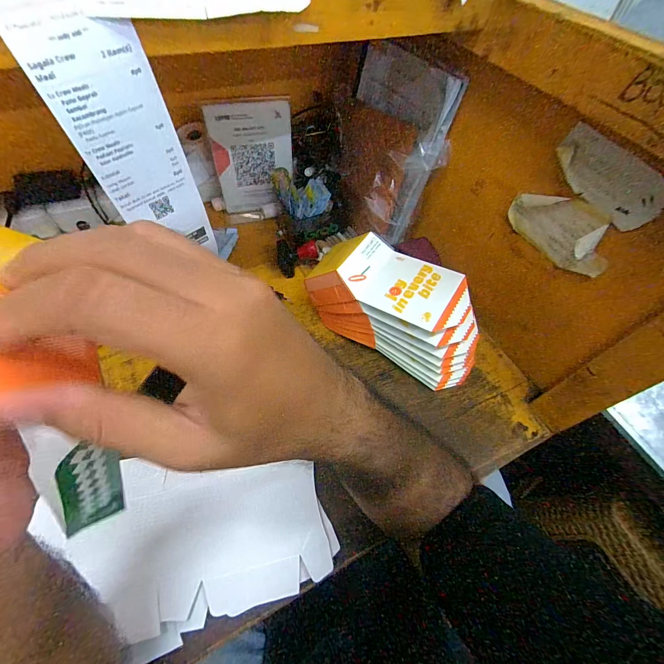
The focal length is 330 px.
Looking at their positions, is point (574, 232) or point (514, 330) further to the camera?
point (514, 330)

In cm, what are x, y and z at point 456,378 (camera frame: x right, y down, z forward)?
(18.7, 7.0, 49.6)

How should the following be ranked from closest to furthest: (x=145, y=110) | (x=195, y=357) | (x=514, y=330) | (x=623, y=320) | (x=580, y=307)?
(x=195, y=357)
(x=145, y=110)
(x=623, y=320)
(x=580, y=307)
(x=514, y=330)

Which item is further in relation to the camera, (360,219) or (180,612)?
(360,219)

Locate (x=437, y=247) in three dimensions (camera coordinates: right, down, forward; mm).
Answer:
(190, -151, 594)

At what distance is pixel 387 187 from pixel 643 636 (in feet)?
3.125

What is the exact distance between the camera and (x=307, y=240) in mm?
599

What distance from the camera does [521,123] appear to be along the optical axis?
0.404 m

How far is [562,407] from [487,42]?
0.465 meters

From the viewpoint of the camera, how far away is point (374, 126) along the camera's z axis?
1.792 ft

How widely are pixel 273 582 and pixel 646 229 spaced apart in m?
0.571

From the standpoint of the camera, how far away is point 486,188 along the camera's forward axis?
0.474m

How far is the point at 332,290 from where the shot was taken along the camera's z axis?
1.559 feet

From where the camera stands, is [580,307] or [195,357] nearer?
[195,357]

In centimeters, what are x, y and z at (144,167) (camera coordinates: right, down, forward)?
(-17.1, -15.0, 30.2)

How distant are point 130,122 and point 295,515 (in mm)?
437

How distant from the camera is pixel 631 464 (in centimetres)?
53.1

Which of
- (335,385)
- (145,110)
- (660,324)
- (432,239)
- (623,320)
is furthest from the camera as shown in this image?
(432,239)

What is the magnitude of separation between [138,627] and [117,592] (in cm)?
4.0

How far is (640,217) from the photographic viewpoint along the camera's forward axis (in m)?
0.324

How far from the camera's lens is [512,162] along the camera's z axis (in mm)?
426

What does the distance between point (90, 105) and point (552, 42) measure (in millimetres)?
408

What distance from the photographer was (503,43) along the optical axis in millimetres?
352
